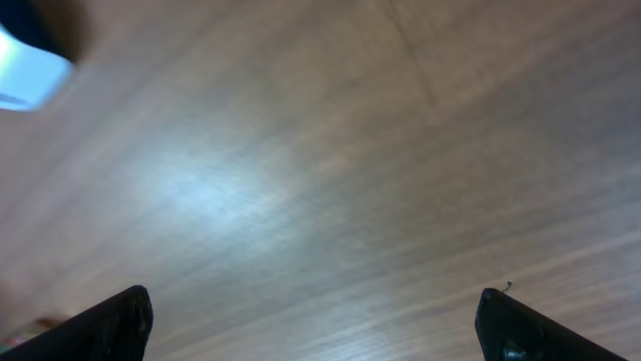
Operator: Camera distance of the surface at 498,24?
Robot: It's 21.3 centimetres away.
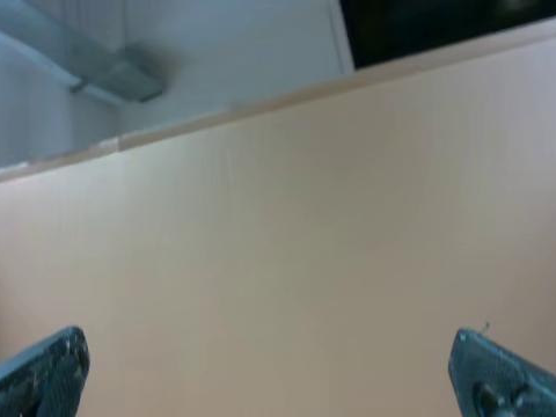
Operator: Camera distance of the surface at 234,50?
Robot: It's 259.5 centimetres away.
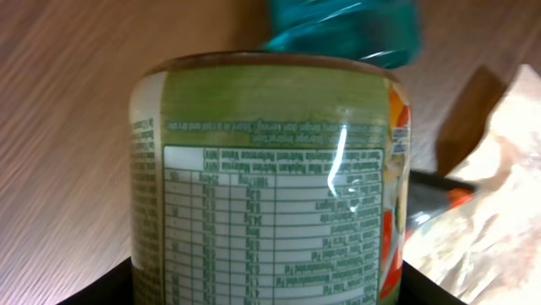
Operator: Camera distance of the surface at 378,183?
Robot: It's 5.9 centimetres away.
